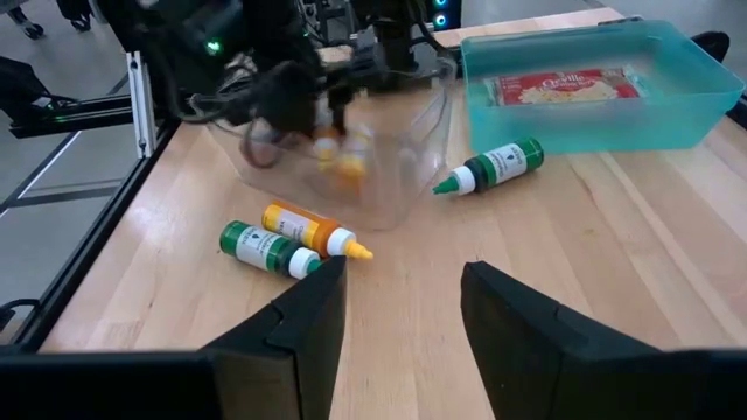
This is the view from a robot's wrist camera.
Splitting the image down the middle and listing items per half, on which half's list, right or left, does the teal bin at pixel 611,120 not appear? Left
Placing cropped thumbnails of the orange bottle at pixel 288,221 and the green-capped bottle at pixel 507,162 side by side in their original left-to-right order, which would be at the right end, the orange bottle at pixel 288,221 or the green-capped bottle at pixel 507,162? The green-capped bottle
After turning the image 90 degrees counterclockwise, is the green-capped bottle at pixel 507,162 below or above the orange bottle at pixel 288,221? Above
